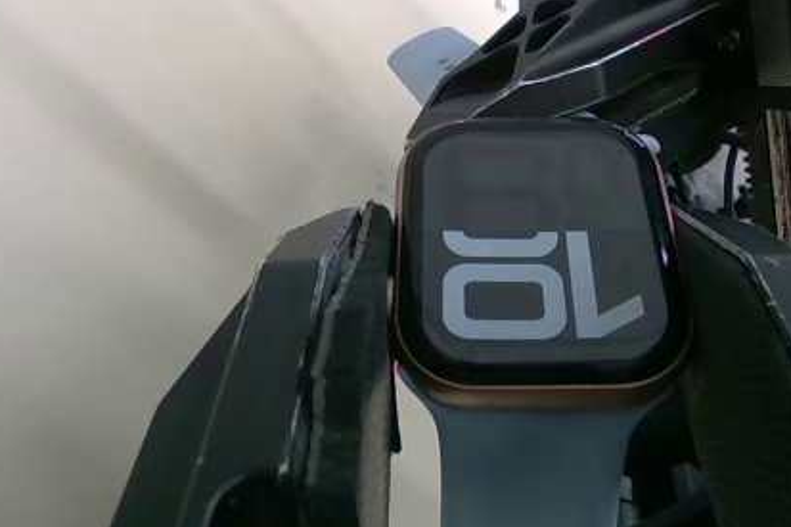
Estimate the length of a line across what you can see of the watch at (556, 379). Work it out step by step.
Physical size: about 2.8 cm
Edges: (406, 379), (671, 379)
Size in the image = 671 - 406 = 265 px
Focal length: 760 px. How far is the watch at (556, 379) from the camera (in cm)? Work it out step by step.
Depth = focal length * physical size / size in the image = 760 * 2.8 / 265 = 8.0 cm
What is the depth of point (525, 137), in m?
0.100
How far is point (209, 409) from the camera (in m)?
0.061
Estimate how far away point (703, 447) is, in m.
0.084
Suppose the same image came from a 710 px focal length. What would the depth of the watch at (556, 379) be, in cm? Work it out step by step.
Depth = focal length * physical size / size in the image = 710 * 2.8 / 265 = 7.5 cm
